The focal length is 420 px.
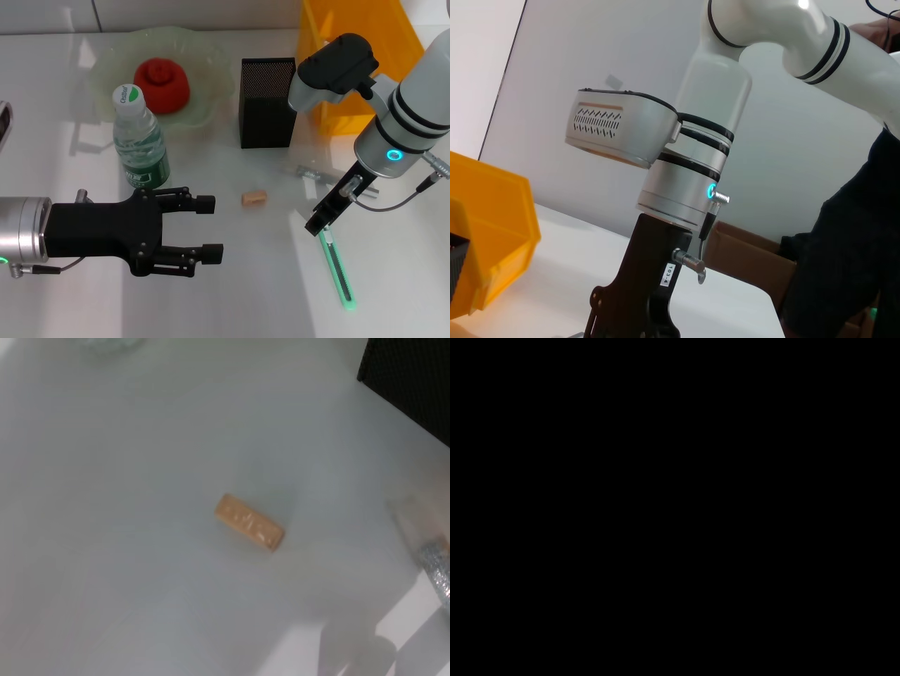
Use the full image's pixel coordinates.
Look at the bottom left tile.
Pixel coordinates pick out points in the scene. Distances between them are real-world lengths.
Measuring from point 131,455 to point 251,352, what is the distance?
83 millimetres

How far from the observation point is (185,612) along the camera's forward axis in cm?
20.9

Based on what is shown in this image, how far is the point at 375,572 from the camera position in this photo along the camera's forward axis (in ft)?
0.652

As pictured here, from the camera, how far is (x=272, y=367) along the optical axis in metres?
0.222

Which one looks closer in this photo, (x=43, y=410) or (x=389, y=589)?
(x=389, y=589)

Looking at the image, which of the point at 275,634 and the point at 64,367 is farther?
the point at 64,367

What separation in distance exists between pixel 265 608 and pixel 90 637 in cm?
8.8

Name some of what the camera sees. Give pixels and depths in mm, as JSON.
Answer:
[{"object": "tan eraser", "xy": [250, 522], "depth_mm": 194}, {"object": "pen holder", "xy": [415, 374], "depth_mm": 175}, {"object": "silvery stick", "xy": [436, 571], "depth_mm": 191}]

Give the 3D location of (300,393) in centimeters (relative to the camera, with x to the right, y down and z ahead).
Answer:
(3.6, -5.8, 21.7)

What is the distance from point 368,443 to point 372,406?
19 millimetres

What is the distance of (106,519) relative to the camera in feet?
0.727

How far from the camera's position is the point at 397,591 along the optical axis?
19.6 centimetres

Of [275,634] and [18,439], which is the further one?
[18,439]

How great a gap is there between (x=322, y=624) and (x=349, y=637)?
1.3 cm

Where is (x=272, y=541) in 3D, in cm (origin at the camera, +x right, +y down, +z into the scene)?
(1.9, 1.5, 19.3)

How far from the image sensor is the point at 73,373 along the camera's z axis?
0.779 feet

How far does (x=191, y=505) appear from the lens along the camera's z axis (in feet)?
0.710

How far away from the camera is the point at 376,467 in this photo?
206 mm
